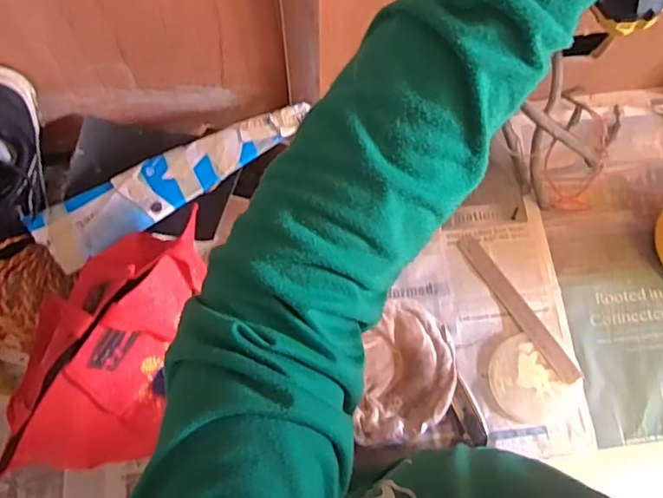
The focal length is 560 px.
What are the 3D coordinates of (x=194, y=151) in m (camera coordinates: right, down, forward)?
(-0.175, -0.124, 0.709)

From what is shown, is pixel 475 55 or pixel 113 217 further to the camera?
pixel 113 217

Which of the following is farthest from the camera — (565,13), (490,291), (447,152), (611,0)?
(490,291)

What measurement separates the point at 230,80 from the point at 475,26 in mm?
552

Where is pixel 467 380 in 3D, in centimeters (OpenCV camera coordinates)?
(17.6, 17.0, 72.0)

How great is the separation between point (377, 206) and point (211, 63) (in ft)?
1.695

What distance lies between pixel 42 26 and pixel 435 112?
1.730 feet

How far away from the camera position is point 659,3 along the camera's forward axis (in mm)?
318

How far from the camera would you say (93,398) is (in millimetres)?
552

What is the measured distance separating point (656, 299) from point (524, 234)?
0.192 m

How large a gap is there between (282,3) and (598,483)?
2.159ft

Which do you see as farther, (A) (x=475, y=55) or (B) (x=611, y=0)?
(B) (x=611, y=0)

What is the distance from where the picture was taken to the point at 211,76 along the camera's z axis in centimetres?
70.9

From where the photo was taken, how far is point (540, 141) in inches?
29.82

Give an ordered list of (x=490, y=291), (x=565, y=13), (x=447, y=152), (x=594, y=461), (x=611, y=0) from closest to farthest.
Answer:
(x=565, y=13) → (x=447, y=152) → (x=611, y=0) → (x=594, y=461) → (x=490, y=291)

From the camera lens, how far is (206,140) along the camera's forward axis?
2.354 ft

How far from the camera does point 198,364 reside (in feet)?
0.831

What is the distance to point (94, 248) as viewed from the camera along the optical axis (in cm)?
67.0

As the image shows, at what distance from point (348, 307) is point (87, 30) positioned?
502 millimetres

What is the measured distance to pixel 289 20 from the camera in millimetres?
609

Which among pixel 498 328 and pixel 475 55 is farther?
pixel 498 328

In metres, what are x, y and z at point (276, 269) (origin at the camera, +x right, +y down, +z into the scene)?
(-0.025, 0.009, 0.253)

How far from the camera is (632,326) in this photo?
0.741m
